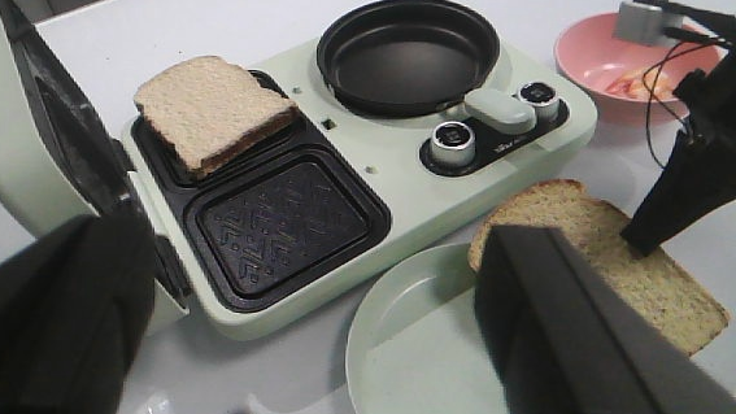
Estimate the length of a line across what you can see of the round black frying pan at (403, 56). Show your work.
Actual size: about 16.4 cm
Edge pixels: (317, 57), (497, 57)
Size in pixels = 497 - 317 = 180 px
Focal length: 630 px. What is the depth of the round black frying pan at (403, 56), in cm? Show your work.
Depth = focal length * actual size / size in pixels = 630 * 16.4 / 180 = 57.4 cm
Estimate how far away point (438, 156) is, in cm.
48.4
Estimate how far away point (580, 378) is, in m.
0.074
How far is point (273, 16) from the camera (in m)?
0.798
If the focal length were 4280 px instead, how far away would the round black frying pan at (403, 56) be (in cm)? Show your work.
Depth = focal length * actual size / size in pixels = 4280 * 16.4 / 180 = 390.0 cm
